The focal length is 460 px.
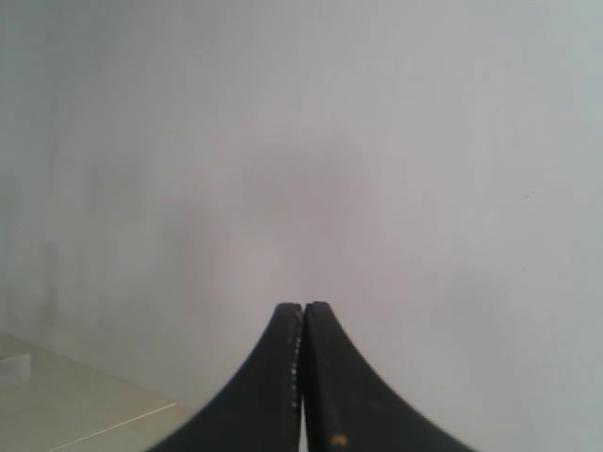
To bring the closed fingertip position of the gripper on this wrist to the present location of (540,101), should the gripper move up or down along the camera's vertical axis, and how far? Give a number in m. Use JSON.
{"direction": "up", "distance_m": 0.184}

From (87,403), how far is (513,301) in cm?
103.1

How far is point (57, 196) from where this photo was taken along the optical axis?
139.5 cm

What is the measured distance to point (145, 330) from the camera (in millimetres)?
1204

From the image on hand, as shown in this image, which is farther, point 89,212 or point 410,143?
point 89,212

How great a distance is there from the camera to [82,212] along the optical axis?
1.326 m

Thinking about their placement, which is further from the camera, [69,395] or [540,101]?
[69,395]

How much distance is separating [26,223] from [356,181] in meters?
1.199

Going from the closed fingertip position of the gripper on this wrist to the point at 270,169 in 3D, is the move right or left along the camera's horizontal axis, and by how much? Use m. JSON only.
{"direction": "left", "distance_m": 0.060}

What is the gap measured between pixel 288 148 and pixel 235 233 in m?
0.229

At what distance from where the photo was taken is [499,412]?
0.711 m

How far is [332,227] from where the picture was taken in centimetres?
86.0

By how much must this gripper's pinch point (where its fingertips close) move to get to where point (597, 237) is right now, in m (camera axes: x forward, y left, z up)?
(0.508, -0.397, -0.006)

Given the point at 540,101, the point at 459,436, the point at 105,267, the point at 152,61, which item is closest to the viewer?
the point at 540,101

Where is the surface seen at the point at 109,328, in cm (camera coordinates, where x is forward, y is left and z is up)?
(129.1, 52.4, -33.2)

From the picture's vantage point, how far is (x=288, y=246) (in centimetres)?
92.2

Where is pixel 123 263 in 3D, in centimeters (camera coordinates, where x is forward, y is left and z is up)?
(123.3, 46.5, -14.6)

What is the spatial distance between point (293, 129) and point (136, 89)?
1.615ft

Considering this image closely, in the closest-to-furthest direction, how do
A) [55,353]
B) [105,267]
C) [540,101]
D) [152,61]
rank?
[540,101] → [152,61] → [105,267] → [55,353]

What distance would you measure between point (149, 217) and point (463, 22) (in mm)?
827

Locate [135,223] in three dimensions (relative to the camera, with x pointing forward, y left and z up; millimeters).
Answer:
(1196, 422, -40)

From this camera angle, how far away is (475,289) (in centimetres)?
72.0

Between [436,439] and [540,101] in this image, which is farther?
[540,101]

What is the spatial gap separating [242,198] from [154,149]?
301mm

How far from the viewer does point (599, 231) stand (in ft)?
2.054

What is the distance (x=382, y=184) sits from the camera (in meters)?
0.798

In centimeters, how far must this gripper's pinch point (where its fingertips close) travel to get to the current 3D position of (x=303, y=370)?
2.0
